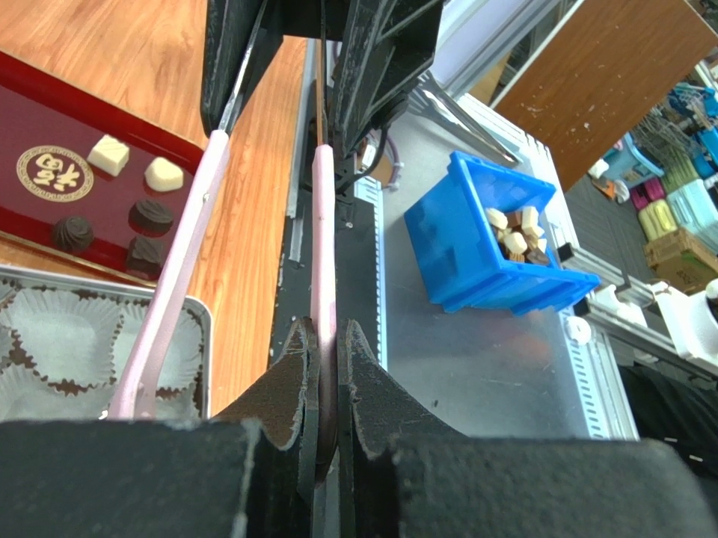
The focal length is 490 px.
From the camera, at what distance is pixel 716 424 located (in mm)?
1000

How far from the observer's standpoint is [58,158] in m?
0.391

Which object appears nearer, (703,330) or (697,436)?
(703,330)

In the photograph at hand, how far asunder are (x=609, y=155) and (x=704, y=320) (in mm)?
3251

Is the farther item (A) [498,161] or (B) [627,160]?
(B) [627,160]

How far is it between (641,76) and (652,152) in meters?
1.908

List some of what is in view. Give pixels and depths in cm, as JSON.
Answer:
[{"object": "tin", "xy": [49, 276], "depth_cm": 30.6}]

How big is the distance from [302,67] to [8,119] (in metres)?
0.391

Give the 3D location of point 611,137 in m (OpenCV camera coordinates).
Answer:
(1.354, -0.710, 2.680)

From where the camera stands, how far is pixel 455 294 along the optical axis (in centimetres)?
56.2

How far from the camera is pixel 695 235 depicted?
12.008ft

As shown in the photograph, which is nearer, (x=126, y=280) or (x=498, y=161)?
(x=126, y=280)

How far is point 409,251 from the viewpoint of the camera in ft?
1.992

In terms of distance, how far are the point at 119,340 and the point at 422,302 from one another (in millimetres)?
346

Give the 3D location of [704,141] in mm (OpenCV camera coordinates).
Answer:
(2577, -952, 3747)

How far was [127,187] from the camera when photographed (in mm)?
416

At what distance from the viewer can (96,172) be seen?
0.405 meters

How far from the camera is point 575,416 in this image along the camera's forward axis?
651 millimetres
